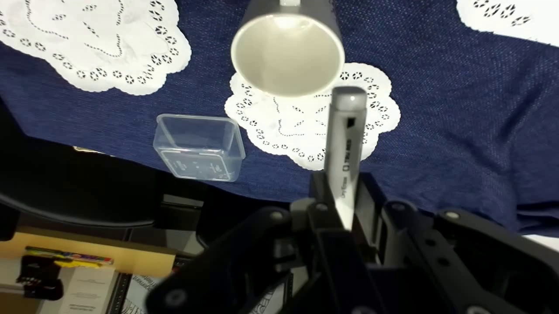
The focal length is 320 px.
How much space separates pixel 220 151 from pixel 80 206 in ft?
1.954

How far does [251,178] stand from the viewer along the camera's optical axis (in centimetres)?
68.9

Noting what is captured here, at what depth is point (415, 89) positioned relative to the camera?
40.4 centimetres

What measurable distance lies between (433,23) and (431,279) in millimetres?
311

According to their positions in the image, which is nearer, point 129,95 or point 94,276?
point 129,95

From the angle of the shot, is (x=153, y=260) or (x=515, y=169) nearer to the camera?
(x=515, y=169)

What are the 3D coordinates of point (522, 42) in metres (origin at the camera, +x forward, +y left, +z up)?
(0.330, -0.247, 0.118)

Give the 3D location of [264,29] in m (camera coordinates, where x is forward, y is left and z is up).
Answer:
(0.317, 0.017, 0.127)

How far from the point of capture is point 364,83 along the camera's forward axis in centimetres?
39.9

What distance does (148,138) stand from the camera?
1.926ft

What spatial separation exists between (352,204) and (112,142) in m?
0.578

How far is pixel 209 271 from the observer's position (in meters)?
0.091

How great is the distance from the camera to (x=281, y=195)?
75.3 centimetres

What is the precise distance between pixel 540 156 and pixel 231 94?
0.487 m

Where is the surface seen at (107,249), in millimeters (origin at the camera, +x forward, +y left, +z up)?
(1726, 935, -496)

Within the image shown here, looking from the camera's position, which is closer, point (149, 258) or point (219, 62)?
point (219, 62)

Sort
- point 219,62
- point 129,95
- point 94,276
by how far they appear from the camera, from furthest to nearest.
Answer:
point 94,276 > point 129,95 > point 219,62

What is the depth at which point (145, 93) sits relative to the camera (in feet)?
1.512

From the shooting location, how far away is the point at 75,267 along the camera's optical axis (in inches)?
86.95

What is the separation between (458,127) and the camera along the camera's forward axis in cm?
46.2

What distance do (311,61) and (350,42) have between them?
0.070 m

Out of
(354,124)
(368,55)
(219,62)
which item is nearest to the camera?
(354,124)

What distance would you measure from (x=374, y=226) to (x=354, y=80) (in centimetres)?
29.0
